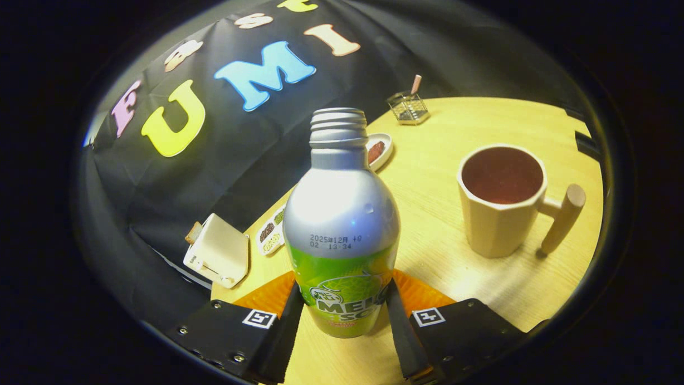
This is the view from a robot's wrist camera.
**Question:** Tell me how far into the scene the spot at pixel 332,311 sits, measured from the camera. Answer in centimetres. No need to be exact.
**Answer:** 9 cm

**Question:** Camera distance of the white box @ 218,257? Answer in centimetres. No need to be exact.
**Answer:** 33 cm

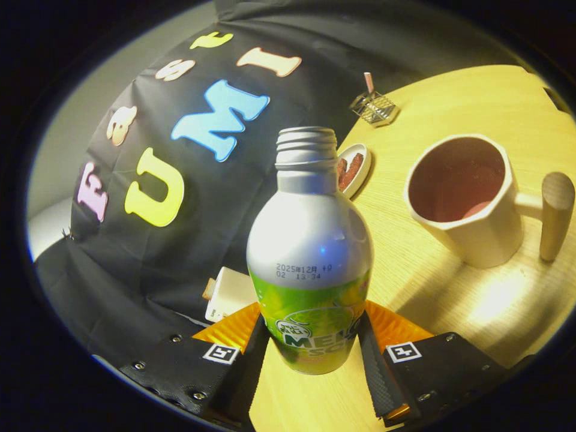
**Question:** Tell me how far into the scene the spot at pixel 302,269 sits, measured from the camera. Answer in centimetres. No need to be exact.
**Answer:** 8 cm

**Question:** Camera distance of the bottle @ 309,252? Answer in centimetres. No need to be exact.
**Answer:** 8 cm

